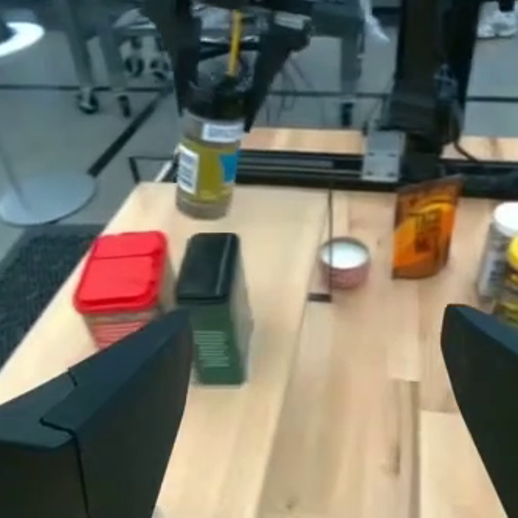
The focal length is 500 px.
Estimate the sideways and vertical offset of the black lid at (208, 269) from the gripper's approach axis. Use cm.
left by 5, down by 6
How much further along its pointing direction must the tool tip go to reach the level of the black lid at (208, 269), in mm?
171
